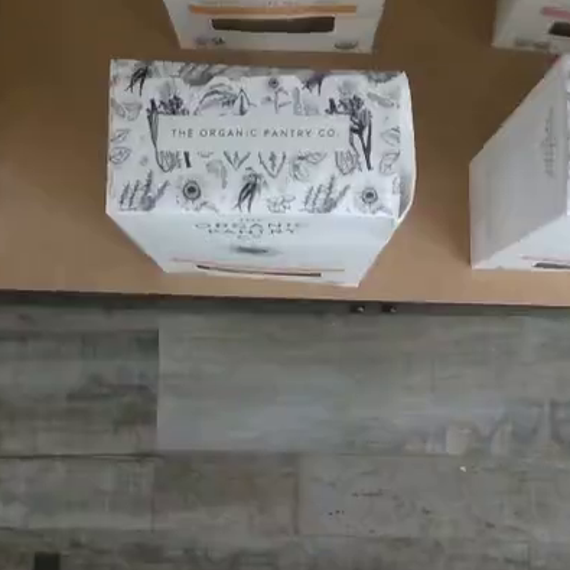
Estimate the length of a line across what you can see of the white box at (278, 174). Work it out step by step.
Physical size ~ 12.3 cm
Edges: (107, 166), (414, 181)
Size in pixels = sqrt((414 - 107)**2 + (181 - 166)**2) = 307 px
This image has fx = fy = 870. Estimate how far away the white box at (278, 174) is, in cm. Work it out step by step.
Depth = focal length * physical size / size in pixels = 870 * 12.3 / 307 = 34.9 cm
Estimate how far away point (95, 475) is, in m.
0.596
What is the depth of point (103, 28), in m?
0.552
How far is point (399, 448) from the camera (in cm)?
58.4
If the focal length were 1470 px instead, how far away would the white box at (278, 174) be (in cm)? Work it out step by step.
Depth = focal length * physical size / size in pixels = 1470 * 12.3 / 307 = 58.9 cm
